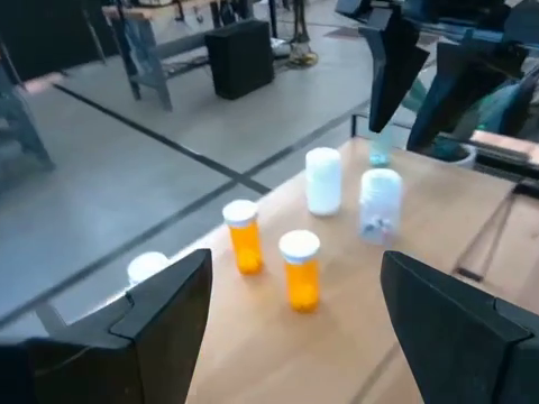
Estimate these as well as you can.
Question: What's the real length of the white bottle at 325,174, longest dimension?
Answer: about 2.6 inches

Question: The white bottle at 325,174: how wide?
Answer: about 1.3 inches

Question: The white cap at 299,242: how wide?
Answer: about 1.1 inches

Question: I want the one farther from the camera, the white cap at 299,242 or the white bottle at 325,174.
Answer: the white bottle

